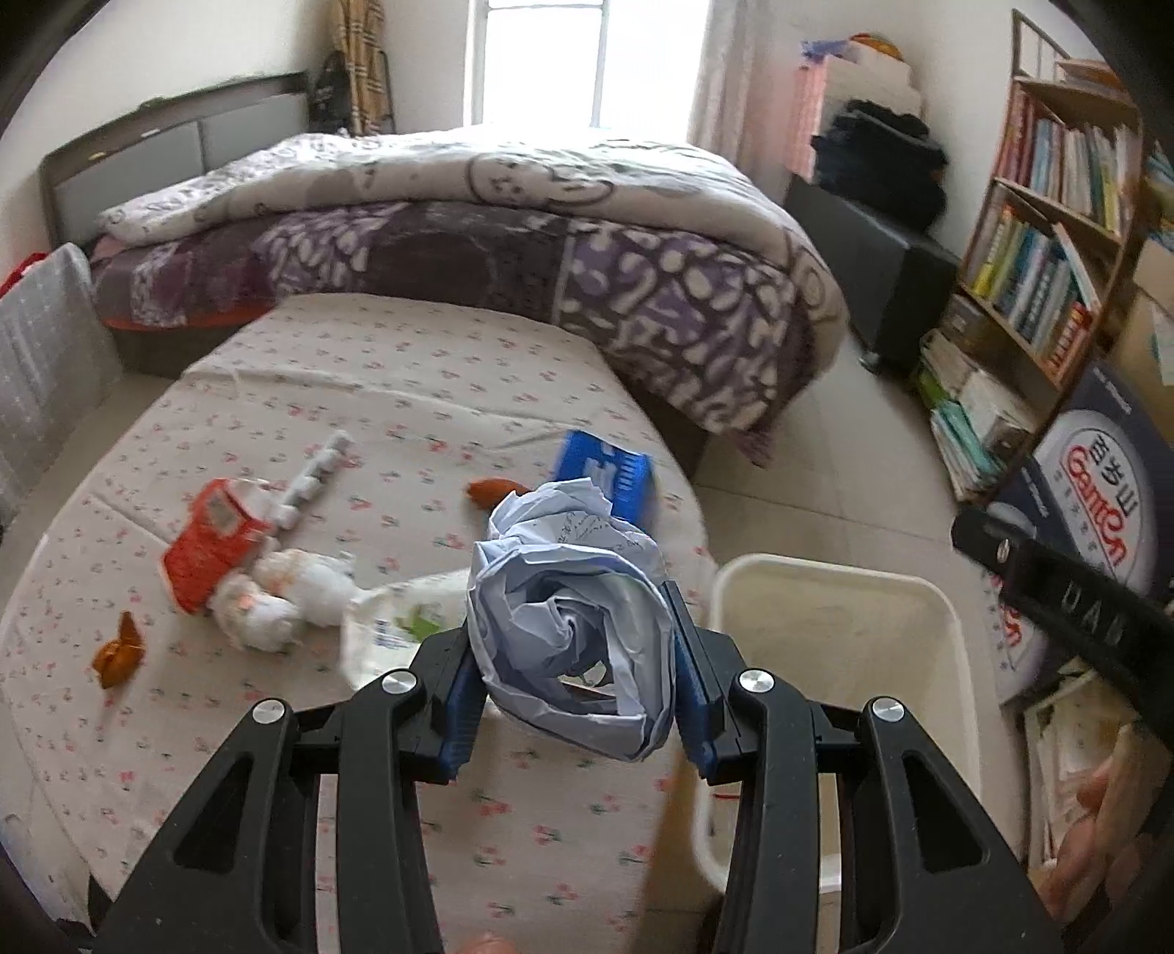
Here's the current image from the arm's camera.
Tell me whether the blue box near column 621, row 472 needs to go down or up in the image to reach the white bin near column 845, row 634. Down
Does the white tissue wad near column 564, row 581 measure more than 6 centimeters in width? Nope
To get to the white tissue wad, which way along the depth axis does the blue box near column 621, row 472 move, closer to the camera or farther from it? Closer
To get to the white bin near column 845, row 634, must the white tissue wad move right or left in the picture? Right
